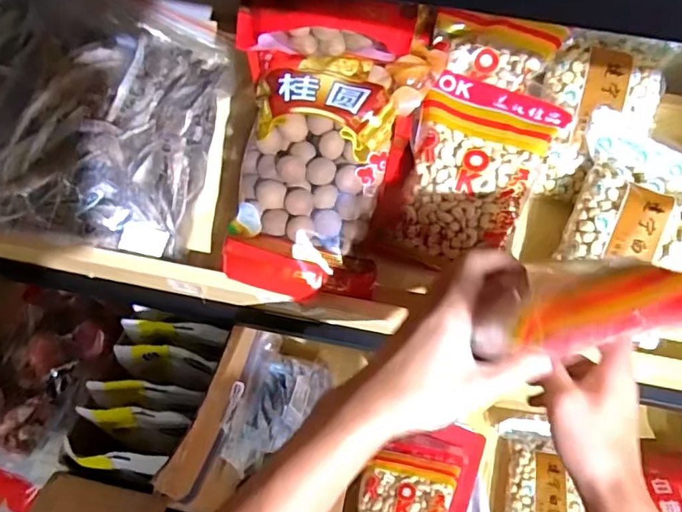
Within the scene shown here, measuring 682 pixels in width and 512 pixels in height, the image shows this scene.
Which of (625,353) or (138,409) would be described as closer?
(625,353)

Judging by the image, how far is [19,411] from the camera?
66.9 cm

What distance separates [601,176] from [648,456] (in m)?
0.524

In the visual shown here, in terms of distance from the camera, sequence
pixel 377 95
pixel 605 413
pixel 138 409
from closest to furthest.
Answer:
pixel 605 413
pixel 377 95
pixel 138 409

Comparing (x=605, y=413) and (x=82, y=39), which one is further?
(x=82, y=39)

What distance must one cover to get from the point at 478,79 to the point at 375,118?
5.21 inches

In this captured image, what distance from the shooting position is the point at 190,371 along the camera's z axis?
696mm

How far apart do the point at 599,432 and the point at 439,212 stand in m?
0.253

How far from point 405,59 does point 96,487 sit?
1.966 ft

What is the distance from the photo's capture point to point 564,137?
21.43 inches

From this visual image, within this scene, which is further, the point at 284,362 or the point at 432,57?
the point at 284,362

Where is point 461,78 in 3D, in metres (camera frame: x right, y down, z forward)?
(0.124, -0.183, 0.538)

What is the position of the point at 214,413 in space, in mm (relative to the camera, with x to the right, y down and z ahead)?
(-142, 177, 603)

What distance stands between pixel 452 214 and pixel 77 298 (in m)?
0.568

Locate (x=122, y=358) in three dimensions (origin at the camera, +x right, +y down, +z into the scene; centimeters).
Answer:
(-27.4, 12.8, 67.7)

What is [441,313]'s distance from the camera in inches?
13.87

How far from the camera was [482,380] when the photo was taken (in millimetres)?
358

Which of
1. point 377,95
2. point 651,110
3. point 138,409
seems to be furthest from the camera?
point 138,409

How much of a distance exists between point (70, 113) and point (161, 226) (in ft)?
0.425

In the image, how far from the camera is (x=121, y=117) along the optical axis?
1.719 feet

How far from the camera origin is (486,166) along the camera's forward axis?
1.694 ft

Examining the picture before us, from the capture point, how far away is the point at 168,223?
533 millimetres

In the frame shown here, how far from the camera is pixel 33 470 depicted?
70.2 cm
